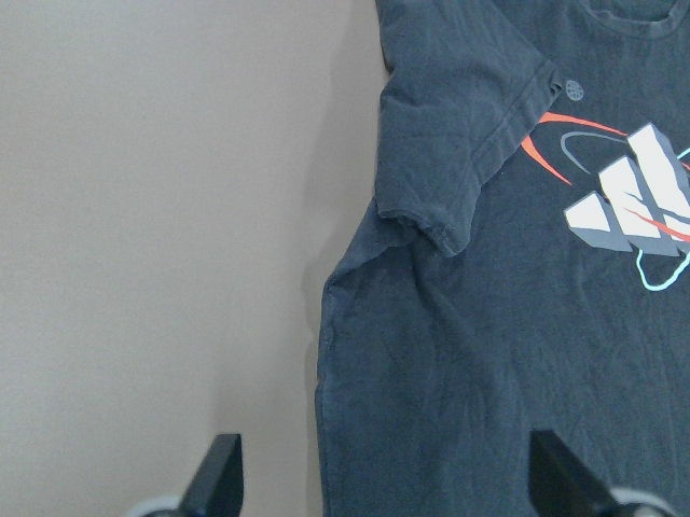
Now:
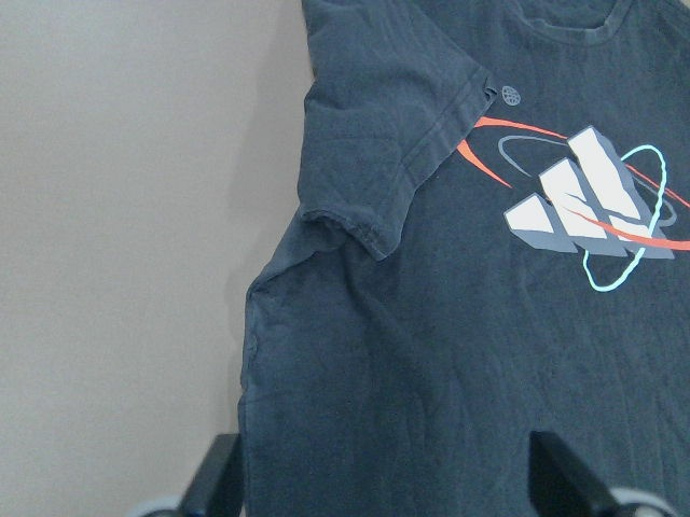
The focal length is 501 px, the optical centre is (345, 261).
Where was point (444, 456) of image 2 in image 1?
[502, 445]
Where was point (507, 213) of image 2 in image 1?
[566, 211]
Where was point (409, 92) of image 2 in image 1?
[479, 87]
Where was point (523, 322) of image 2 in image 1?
[578, 320]
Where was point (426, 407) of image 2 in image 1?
[486, 399]
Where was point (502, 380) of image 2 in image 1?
[557, 375]
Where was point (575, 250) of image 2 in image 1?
[630, 249]
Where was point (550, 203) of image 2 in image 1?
[608, 201]
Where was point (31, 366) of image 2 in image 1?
[129, 352]
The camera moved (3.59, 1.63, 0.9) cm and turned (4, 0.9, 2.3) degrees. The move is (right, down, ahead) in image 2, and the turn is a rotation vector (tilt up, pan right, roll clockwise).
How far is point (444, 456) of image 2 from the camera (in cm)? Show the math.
Same point in image 1: (502, 445)
Lens distortion: small
With the camera's turn undone = (502, 445) rotated by (-4, -0.9, -2.3) degrees = (506, 478)
Disparity in x = 506 - 444 = 62 px
Pixels from centre = 506 - 345 = 161 px
Depth = (focal length * move right - pixels from centre * move ahead) / disparity = (501 * 3.59 - 161 * 0.9) / 62 = (1798.59 - 144.9) / 62 = 1653.69 / 62 = 26.7 cm
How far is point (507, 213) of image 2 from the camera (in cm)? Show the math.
Same point in image 1: (566, 211)
Lens distortion: small
With the camera's turn undone = (566, 211) rotated by (-4, -0.9, -2.3) degrees = (554, 238)
Disparity in x = 554 - 507 = 47 px
Pixels from centre = 554 - 345 = 209 px
Depth = (focal length * move right - pixels from centre * move ahead) / disparity = (501 * 3.59 - 209 * 0.9) / 47 = (1798.59 - 188.1) / 47 = 1610.49 / 47 = 34.3 cm
